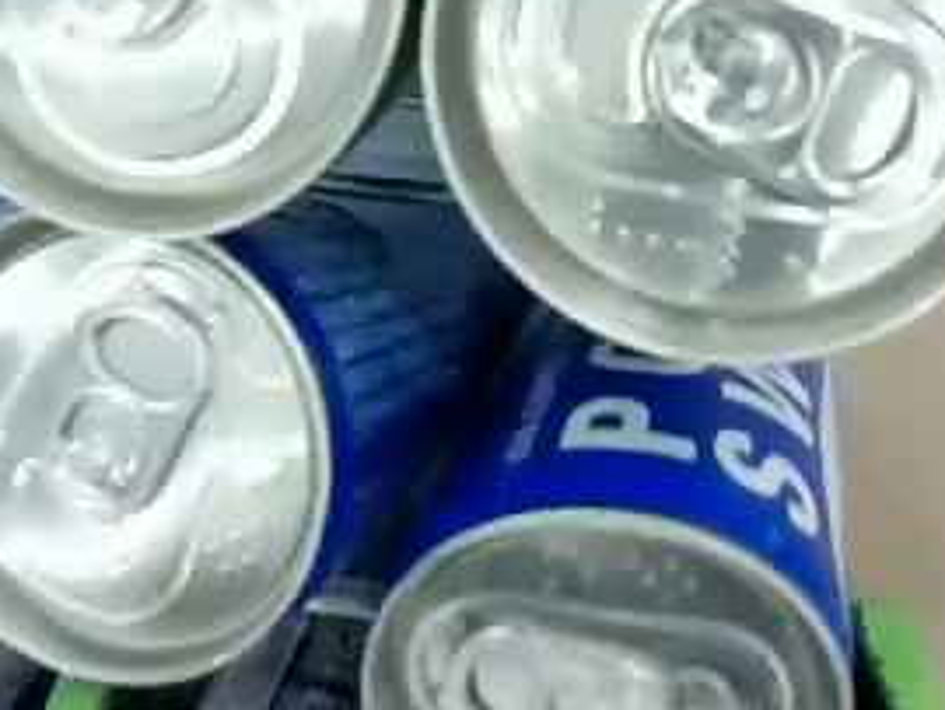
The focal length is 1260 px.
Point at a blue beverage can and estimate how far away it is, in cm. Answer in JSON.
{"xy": [607, 673], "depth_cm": 12.8}
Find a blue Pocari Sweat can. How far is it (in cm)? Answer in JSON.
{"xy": [155, 428], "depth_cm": 13.0}
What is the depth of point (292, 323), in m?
0.128
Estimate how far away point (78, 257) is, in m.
0.128
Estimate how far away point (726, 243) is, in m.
0.105
